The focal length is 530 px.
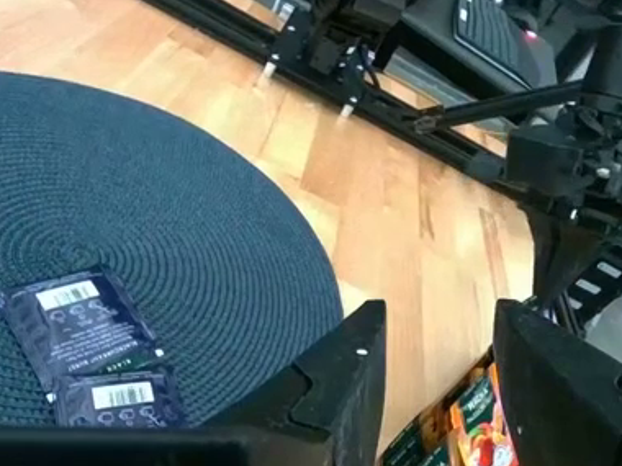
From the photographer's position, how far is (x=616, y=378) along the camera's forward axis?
65mm

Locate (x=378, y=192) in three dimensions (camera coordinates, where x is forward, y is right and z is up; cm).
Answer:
(59.7, 7.8, 4.6)

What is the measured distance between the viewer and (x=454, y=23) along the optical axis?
3.208 feet

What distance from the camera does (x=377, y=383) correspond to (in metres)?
0.084

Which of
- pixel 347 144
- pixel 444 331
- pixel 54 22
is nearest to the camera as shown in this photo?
pixel 444 331

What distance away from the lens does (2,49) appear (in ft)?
1.586

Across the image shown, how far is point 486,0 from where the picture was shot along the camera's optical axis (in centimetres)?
122.8

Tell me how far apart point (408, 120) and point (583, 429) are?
2.220 feet

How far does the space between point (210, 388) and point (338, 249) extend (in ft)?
0.633

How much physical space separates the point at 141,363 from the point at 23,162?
0.584ft

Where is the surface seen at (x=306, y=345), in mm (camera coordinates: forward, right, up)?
(403, -2, -85)

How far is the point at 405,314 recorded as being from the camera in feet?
1.562

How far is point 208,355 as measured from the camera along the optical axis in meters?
0.362

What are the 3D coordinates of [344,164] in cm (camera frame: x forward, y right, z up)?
(60.6, 4.0, 7.8)

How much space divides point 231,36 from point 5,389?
0.496m

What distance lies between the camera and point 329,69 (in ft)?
2.211

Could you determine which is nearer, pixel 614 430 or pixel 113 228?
pixel 614 430

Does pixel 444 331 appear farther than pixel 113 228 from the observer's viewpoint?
Yes

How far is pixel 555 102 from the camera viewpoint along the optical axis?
64.7 centimetres

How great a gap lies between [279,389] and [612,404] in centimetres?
4.1

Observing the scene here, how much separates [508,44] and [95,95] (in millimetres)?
840

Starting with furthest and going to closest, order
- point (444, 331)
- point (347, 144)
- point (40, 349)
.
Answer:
point (347, 144) > point (444, 331) > point (40, 349)

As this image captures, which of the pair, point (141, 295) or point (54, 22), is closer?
point (141, 295)
